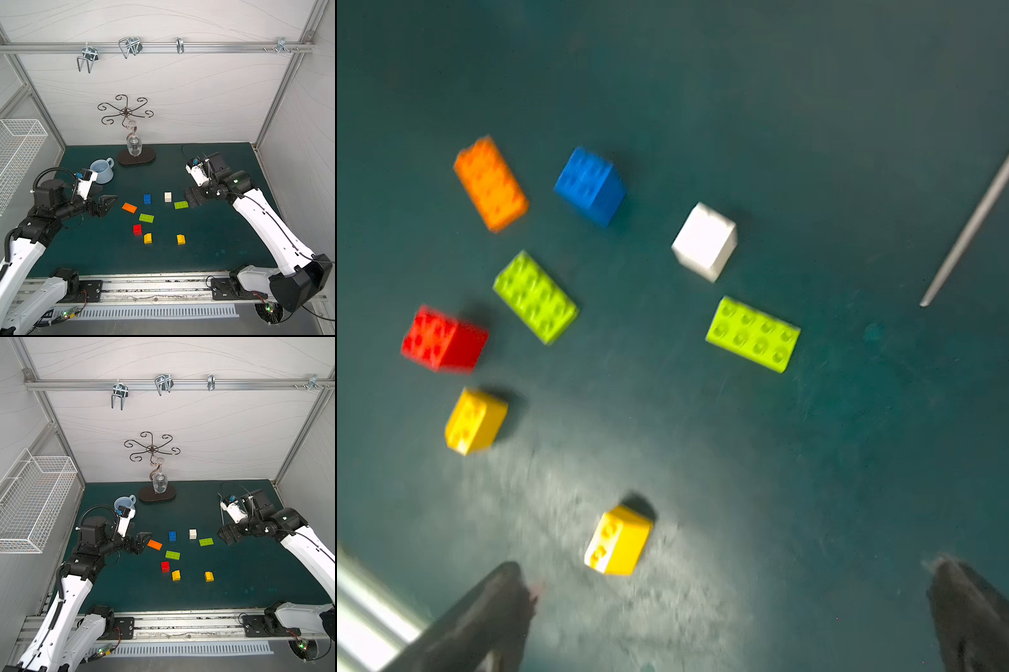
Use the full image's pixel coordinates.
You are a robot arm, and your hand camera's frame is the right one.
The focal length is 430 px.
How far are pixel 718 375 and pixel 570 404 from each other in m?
0.12

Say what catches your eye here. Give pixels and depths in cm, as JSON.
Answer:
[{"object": "metal fork", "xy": [1006, 167], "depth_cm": 32.1}]

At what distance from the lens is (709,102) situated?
37.1cm

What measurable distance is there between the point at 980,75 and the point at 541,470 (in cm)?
46.6

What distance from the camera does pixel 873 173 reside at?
34.1cm

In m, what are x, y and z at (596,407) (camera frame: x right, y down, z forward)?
(-0.057, 0.052, 0.342)

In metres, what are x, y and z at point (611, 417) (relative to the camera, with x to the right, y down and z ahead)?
(-0.045, 0.059, 0.339)

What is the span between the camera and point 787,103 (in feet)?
1.19

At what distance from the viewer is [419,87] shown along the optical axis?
1.348 feet

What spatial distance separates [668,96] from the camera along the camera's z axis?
377mm

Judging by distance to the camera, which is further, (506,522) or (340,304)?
(340,304)

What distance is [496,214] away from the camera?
0.37 m

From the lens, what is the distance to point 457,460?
0.35 metres

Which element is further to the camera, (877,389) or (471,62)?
(471,62)

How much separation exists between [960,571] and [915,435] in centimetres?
25.2

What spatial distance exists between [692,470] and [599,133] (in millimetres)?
274

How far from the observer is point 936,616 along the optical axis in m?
0.09

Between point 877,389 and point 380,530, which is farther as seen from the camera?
point 380,530
